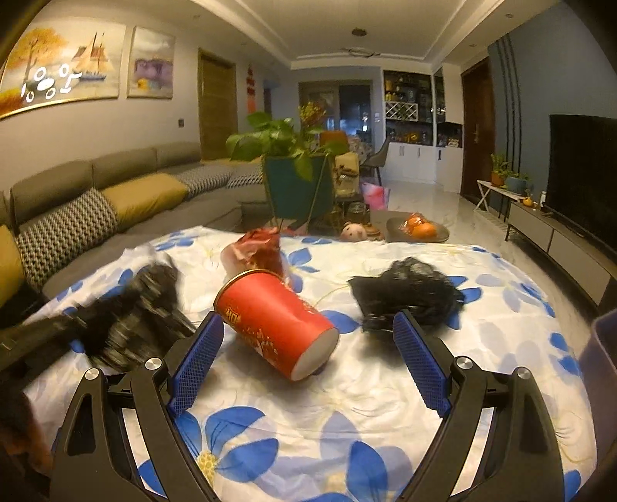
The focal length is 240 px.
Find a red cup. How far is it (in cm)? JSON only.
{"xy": [279, 324], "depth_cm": 15.6}
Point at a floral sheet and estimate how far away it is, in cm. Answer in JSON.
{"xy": [348, 433], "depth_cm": 12.3}
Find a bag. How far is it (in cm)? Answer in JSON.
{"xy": [412, 285], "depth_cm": 16.9}
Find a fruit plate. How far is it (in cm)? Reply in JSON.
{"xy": [395, 234], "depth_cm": 71.3}
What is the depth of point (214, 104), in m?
2.50
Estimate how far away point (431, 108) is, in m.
3.58
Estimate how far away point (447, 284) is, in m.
0.17
